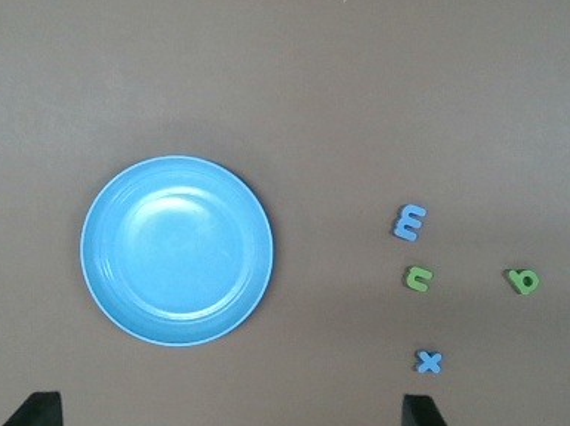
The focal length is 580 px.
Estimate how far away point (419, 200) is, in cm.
61.8
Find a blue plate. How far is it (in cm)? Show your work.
Location: (176, 247)
Edges: (109, 183), (244, 317)
Size in pixels = sqrt((244 - 109)^2 + (317 - 183)^2) = 190 px
Actual size: about 19.9 cm
Depth = focal length * actual size / size in pixels = 580 * 19.9 / 190 = 60.7 cm
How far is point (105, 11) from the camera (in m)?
0.60
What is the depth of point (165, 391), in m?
0.63
